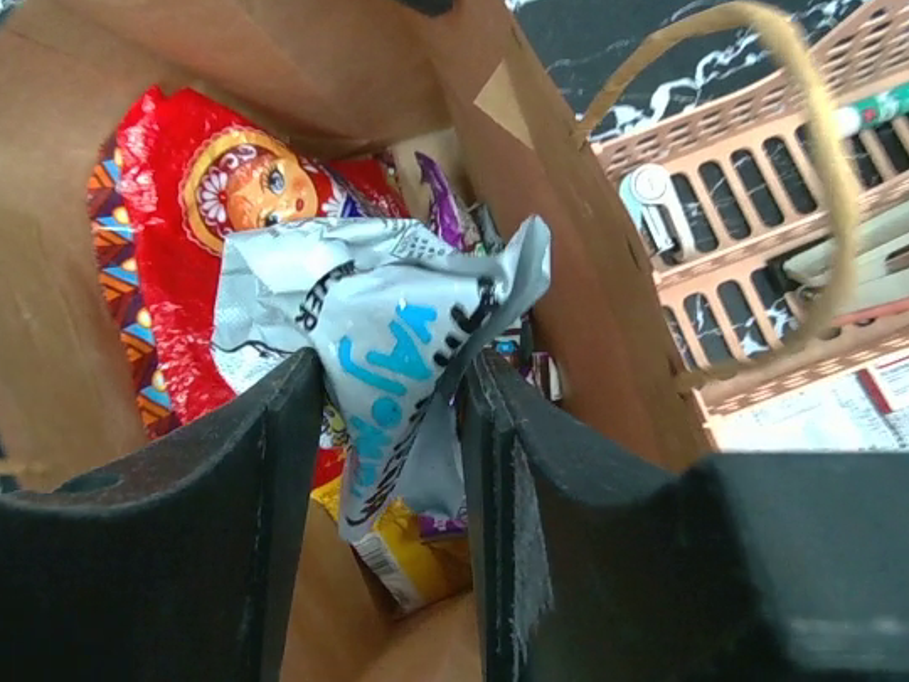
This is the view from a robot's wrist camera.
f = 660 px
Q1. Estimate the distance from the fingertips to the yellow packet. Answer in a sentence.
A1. It's 271 millimetres.

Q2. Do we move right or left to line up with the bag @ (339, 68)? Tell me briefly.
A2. Left for the bag.

